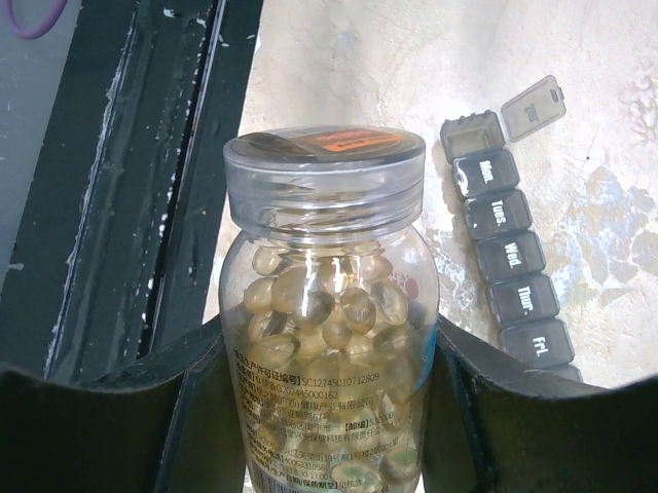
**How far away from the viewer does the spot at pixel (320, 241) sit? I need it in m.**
0.069 m

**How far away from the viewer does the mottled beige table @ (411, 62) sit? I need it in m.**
0.305 m

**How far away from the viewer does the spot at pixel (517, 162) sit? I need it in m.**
0.285 m

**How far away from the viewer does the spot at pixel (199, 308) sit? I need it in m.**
0.294 m

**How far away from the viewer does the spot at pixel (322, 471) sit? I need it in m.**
0.085 m

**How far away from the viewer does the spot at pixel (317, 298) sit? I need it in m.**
0.072 m

